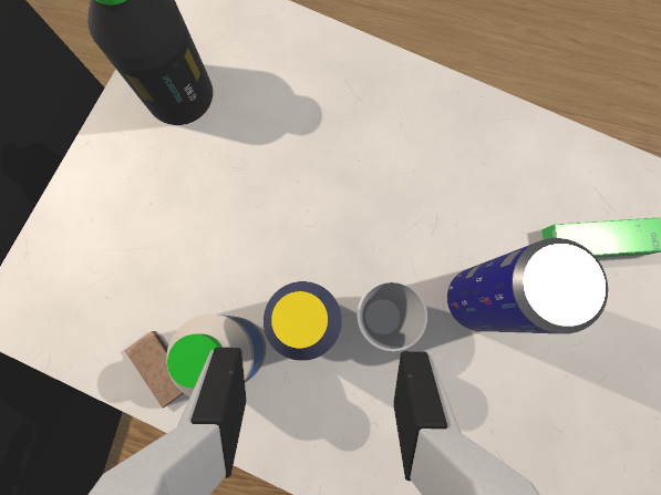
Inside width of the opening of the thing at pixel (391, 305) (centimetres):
4.7 centimetres
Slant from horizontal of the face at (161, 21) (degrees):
58°
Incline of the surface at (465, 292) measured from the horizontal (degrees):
90°
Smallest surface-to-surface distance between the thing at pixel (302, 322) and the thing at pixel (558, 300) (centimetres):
9.3 centimetres
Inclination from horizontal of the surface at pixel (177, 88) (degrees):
90°
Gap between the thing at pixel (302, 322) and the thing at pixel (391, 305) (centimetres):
1.3 centimetres
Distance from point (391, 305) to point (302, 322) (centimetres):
14.7 centimetres
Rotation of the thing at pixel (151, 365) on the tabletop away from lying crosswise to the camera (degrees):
53°
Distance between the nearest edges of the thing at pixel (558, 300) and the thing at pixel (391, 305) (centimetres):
3.0 centimetres
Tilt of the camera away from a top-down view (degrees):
10°
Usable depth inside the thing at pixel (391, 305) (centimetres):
4.9 centimetres
